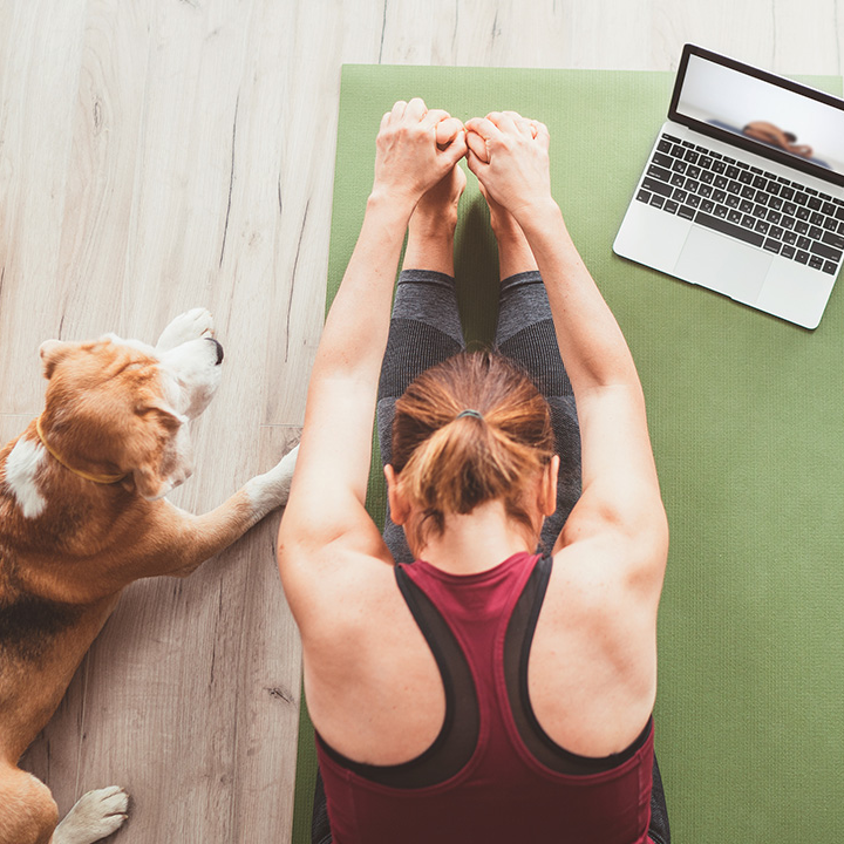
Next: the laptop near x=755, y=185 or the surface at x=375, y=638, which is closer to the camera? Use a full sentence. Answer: In the comparison between the laptop near x=755, y=185 and the surface at x=375, y=638, the closer to the camera is the surface at x=375, y=638.
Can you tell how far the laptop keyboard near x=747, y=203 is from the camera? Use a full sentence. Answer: The depth of the laptop keyboard near x=747, y=203 is 1.27 m.
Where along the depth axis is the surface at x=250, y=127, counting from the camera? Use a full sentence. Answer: The picture puts the surface at x=250, y=127 at a depth of 1.39 m.
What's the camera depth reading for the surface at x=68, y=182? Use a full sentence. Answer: The surface at x=68, y=182 has a depth from the camera of 1.40 m.
